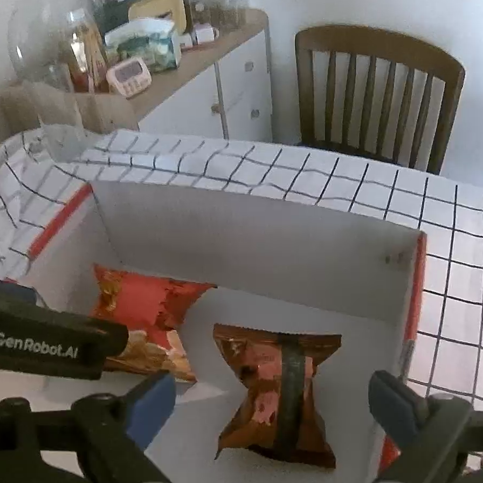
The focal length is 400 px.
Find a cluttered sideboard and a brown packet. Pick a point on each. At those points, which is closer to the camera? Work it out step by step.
Cluttered sideboard: pixel (217, 95), depth ≈ 76.2 cm
Brown packet: pixel (277, 421), depth ≈ 22.5 cm
Depths: 22.5 < 76.2
Closer to the camera: brown packet
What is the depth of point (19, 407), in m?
0.077
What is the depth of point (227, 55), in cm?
74.8
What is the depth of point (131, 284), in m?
0.274
